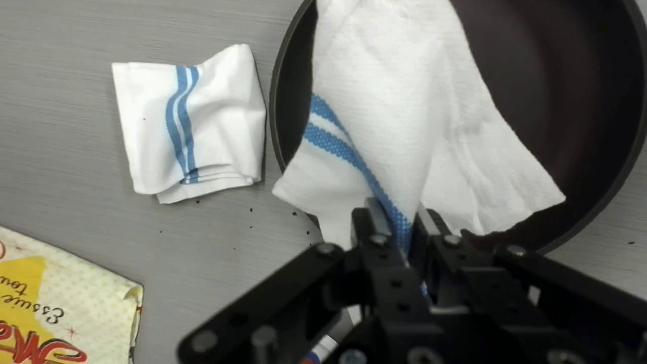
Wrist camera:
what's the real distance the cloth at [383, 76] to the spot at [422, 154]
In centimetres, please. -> About 3.3 cm, straight-line.
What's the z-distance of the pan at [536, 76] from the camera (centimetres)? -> Somewhere near 35.3 cm.
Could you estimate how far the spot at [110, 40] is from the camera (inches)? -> The spot at [110, 40] sits about 16.6 in away.
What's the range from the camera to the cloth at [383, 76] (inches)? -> It's 5.4 in away.
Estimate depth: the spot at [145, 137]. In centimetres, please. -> I'd estimate 39.5 cm.
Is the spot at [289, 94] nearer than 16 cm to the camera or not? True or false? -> false
